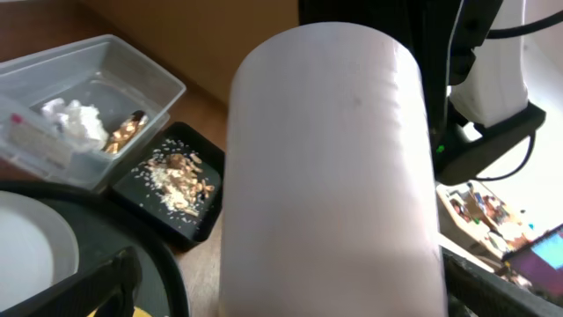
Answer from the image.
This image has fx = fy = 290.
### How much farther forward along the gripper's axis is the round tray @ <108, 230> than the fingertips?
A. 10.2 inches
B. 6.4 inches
A

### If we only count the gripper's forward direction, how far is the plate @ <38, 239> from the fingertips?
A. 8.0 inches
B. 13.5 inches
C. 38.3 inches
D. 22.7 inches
A

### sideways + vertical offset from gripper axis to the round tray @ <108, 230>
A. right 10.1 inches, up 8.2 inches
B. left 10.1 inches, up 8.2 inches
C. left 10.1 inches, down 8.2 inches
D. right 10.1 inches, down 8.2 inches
C

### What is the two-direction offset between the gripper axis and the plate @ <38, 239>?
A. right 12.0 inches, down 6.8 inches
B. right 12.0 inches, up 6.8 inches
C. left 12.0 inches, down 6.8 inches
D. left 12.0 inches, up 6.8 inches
C

